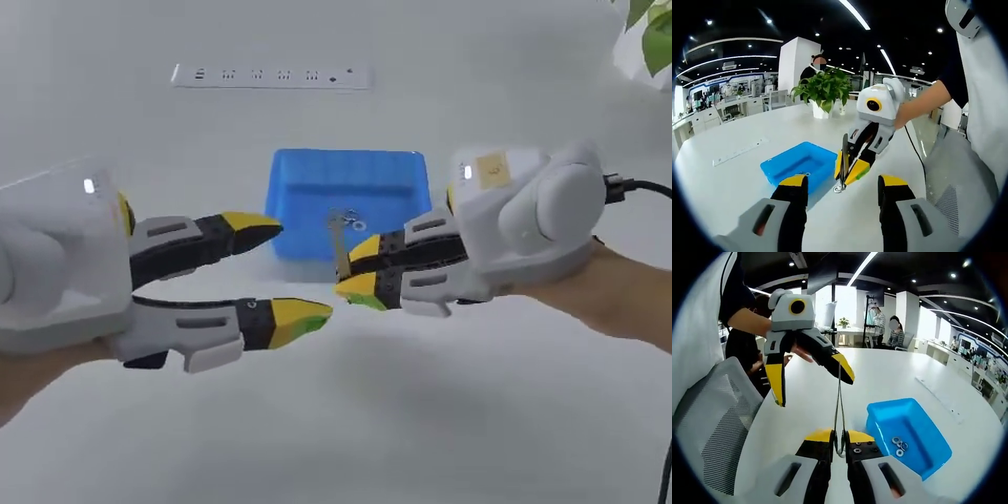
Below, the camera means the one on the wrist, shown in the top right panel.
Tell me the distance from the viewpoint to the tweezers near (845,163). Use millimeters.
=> approx. 169 mm
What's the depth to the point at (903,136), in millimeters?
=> approx. 536 mm
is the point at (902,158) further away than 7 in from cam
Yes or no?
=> yes
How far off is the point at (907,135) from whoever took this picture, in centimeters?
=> approx. 54.6 cm
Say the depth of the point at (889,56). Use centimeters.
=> approx. 369.6 cm
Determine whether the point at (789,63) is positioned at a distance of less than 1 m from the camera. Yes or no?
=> no
